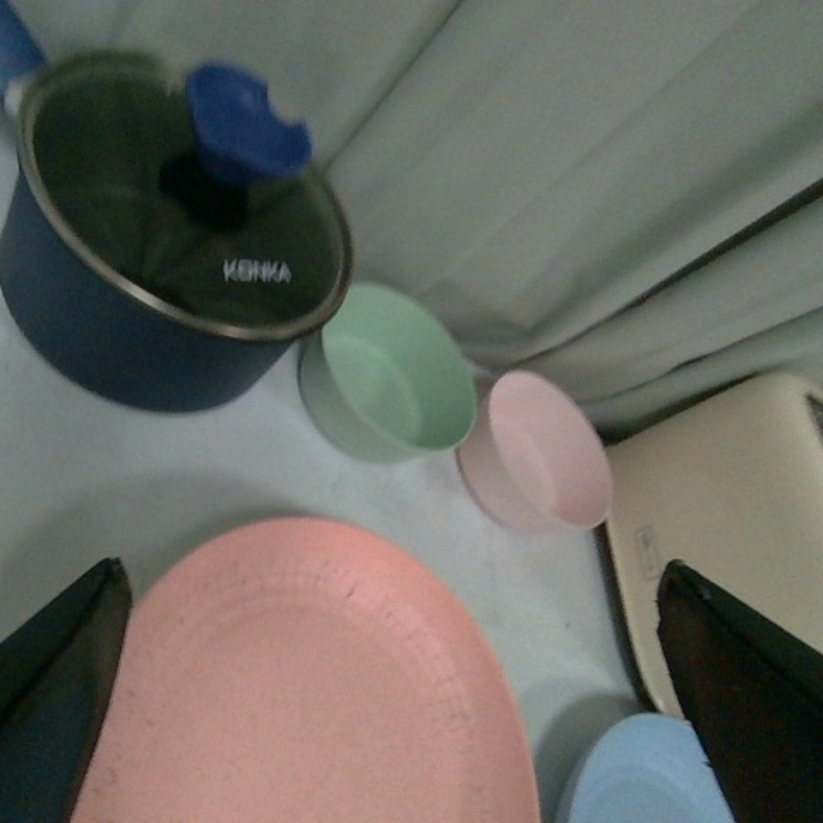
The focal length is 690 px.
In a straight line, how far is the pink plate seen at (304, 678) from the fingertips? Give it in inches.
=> around 9.6 in
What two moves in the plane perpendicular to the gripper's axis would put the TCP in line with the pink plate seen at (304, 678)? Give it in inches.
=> left: 0.6 in, down: 7.8 in
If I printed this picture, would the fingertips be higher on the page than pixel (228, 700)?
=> yes
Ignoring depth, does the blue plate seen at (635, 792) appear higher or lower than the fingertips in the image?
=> lower
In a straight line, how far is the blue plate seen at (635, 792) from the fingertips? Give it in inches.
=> around 15.8 in
